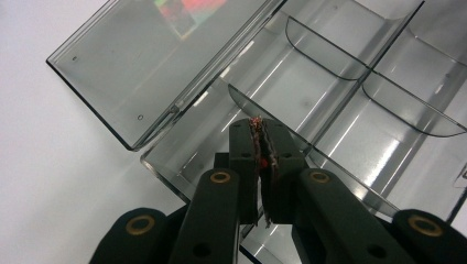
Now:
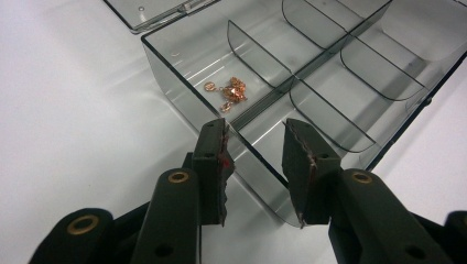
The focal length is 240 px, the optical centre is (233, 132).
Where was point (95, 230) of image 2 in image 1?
on the gripper
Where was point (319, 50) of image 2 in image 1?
[335, 79]
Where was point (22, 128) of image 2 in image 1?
[51, 237]
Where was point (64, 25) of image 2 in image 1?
[55, 107]
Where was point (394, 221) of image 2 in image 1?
on the gripper
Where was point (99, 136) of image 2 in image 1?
hidden
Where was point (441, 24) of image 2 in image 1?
out of view
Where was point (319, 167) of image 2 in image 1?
on the gripper
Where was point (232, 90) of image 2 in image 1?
hidden
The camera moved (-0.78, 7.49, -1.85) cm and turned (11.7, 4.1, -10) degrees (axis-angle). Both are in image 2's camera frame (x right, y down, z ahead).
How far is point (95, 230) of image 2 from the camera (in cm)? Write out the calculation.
Match in image 1: it moves with the camera, so can't triangulate
Depth by eye ≈ 5.4 cm
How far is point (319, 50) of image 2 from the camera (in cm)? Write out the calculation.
Match in image 1: (335, 79)
Lens distortion: small
Corrected for the turn = (335, 79) rotated by (-11.7, -4.1, 10) degrees = (317, 145)
Shift in y = 145 - 50 = 95 px
Pixels from centre = 145 - 132 = 13 px
Depth = (focal length · move down - pixels from centre · move ahead) / shift = (240 · 7.49 - 13 · (-1.85)) / 95 = (1797.6 - (-24.05)) / 95 = 1821.65 / 95 = 19.2 cm
